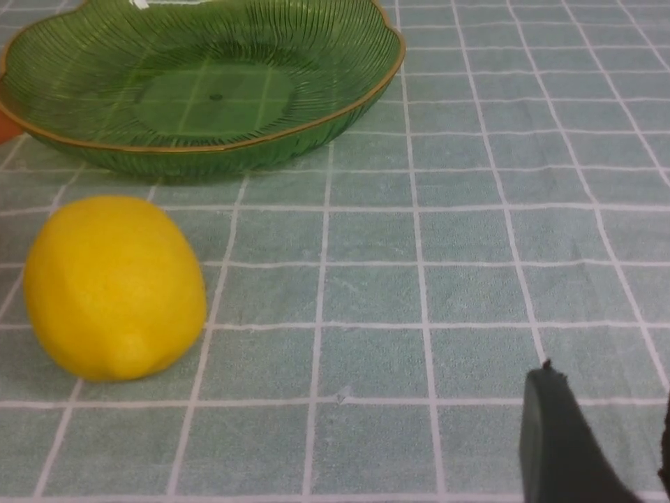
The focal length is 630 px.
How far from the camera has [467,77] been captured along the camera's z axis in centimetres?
45.8

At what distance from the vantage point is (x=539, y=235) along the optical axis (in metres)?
0.33

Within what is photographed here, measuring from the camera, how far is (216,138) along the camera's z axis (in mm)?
408

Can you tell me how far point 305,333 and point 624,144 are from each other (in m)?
0.24

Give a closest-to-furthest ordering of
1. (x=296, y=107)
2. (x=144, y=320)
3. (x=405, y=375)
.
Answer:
1. (x=144, y=320)
2. (x=405, y=375)
3. (x=296, y=107)

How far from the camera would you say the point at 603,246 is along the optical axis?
31.6cm

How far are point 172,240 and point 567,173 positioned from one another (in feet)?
0.75

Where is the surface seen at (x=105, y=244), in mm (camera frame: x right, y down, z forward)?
(-87, -3, 246)

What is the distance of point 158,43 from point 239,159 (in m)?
0.20

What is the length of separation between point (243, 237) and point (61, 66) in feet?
0.69

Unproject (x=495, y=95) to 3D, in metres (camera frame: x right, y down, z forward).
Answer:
(0.112, -0.108, 0.436)

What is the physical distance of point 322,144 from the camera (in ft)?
1.24

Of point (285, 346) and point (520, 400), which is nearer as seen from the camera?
point (520, 400)

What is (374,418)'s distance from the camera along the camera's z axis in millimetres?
247

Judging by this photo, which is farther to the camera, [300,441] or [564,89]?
[564,89]

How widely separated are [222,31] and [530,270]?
1.050 ft

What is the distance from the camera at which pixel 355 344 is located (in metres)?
0.28

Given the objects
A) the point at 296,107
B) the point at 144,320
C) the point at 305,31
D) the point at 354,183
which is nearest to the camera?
the point at 144,320

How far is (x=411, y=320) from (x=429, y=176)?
0.370ft

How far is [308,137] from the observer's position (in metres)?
0.36

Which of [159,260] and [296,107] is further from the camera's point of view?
[296,107]

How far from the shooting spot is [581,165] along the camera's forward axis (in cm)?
36.9

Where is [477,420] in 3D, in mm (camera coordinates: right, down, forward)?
(56, 66, 245)
